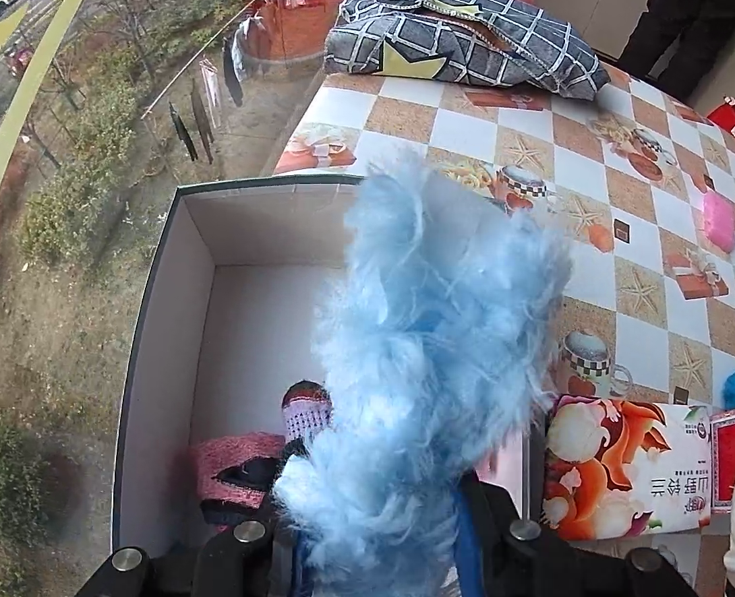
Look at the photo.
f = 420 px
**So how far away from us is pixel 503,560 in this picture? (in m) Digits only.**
0.067

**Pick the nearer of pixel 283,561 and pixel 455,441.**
pixel 283,561

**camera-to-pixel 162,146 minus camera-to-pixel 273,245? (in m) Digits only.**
1.063

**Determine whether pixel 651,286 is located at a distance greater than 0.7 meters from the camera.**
nope

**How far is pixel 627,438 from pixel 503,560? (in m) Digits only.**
0.202

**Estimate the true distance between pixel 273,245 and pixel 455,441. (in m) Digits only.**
0.238

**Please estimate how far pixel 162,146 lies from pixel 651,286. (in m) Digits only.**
1.572

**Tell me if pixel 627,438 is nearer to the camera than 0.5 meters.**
yep

